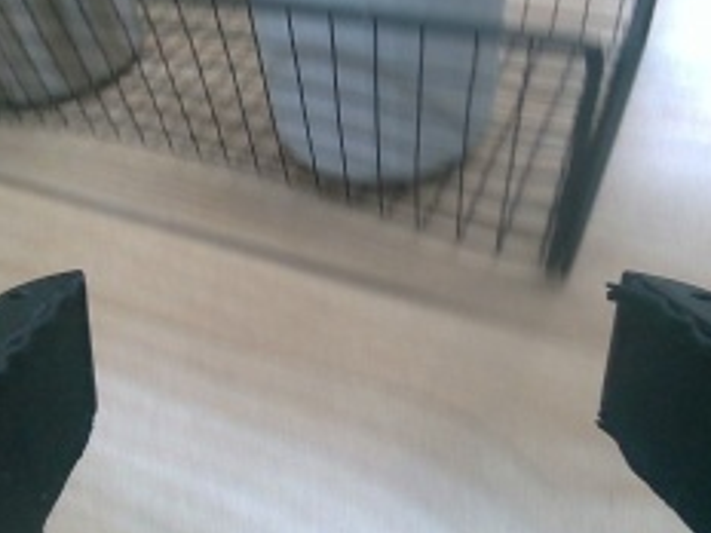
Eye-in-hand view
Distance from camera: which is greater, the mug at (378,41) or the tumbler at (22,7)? The tumbler
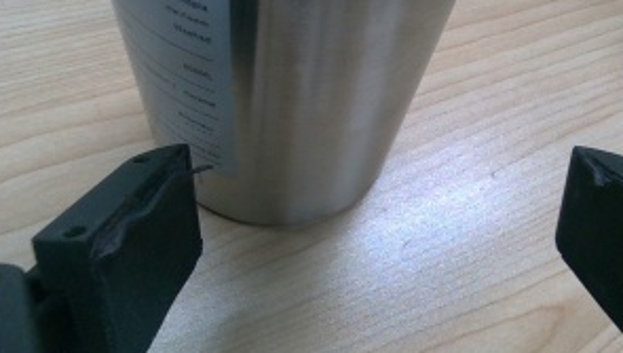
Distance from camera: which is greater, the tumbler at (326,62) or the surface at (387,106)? The surface at (387,106)
